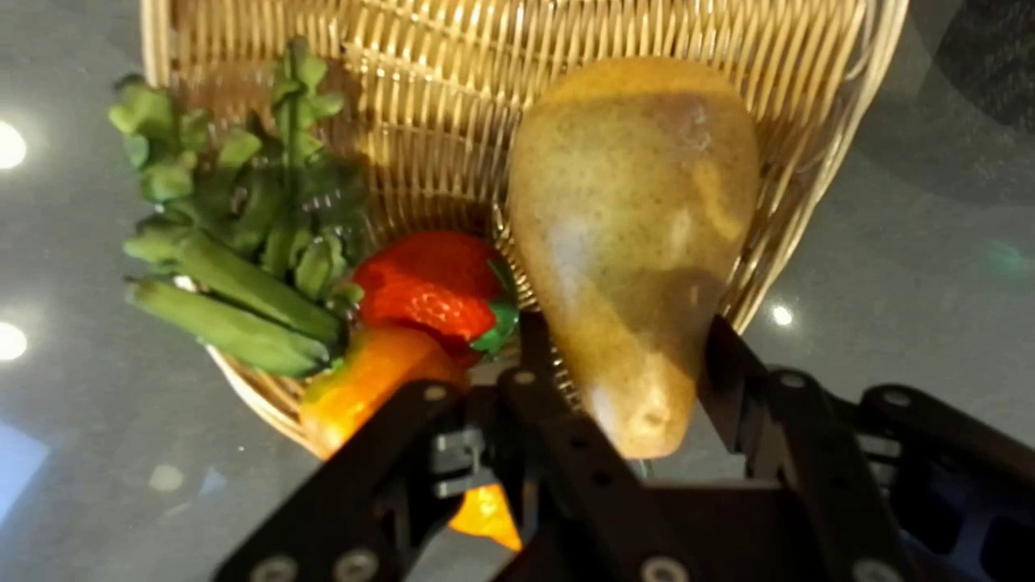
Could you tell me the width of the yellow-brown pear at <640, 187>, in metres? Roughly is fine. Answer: 0.06 metres
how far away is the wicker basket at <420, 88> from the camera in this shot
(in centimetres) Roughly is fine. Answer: 18 centimetres
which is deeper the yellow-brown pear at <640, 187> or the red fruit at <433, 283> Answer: the red fruit
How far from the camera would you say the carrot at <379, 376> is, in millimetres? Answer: 138 millimetres
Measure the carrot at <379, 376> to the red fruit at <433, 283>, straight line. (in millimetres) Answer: 34 millimetres
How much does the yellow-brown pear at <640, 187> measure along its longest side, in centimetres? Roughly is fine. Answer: 8 centimetres
